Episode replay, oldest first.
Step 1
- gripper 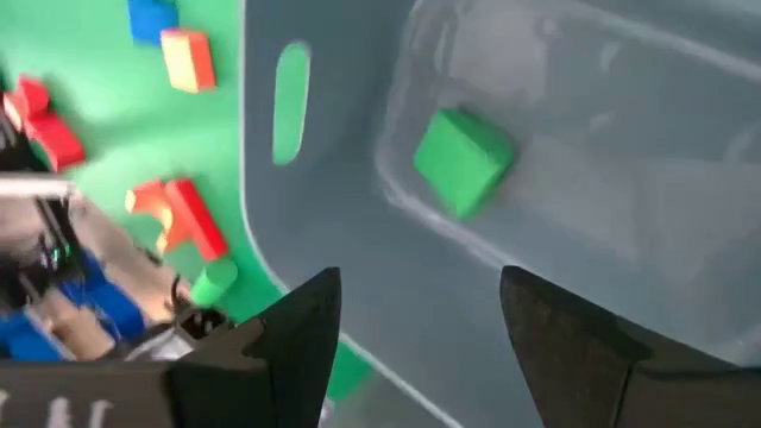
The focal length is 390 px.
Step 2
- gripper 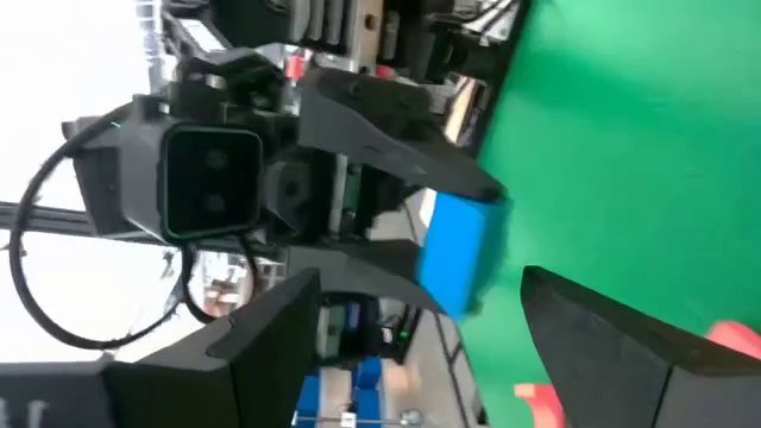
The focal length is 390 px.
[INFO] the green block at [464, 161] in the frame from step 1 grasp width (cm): 3
